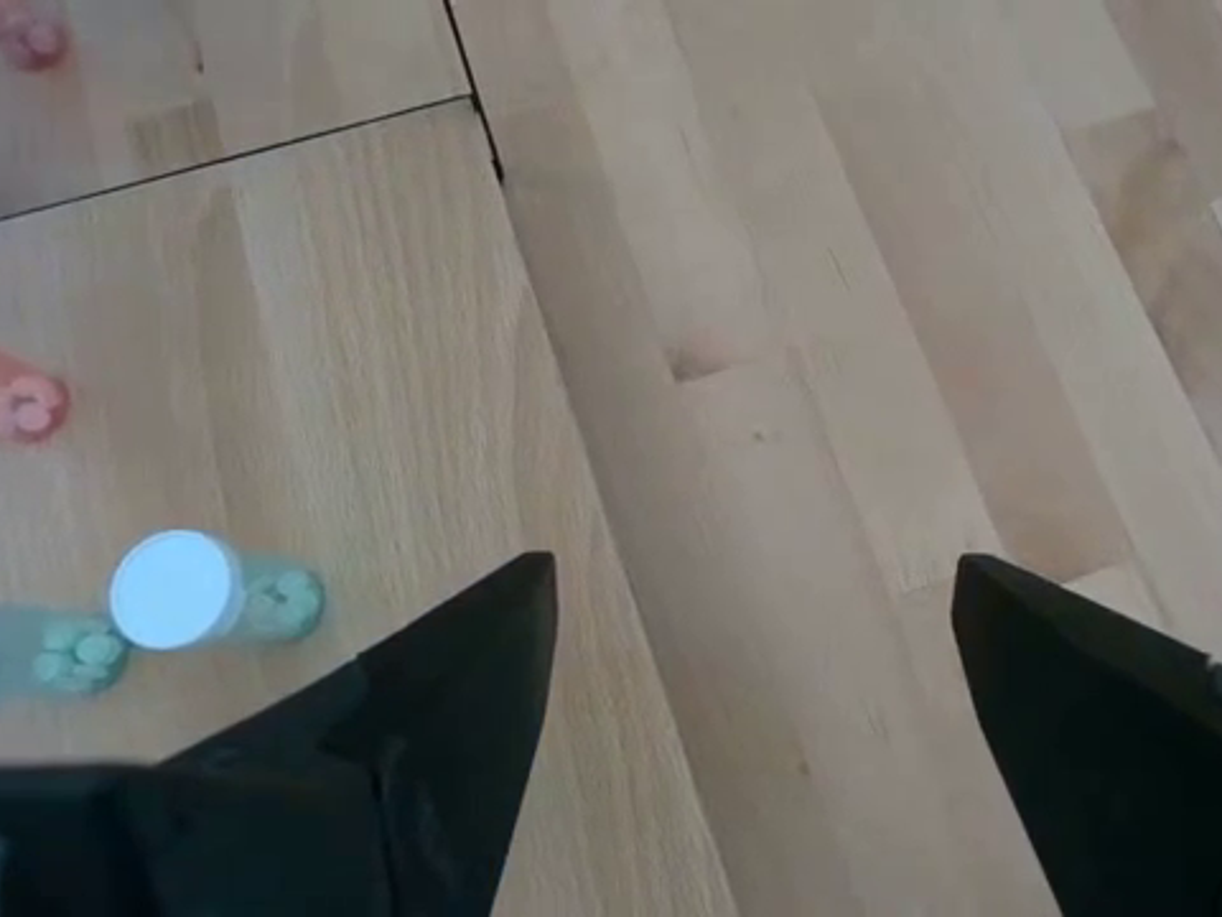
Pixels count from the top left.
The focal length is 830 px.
Edge to edge, the white cap at (174, 584) spans 2.8 centimeters.
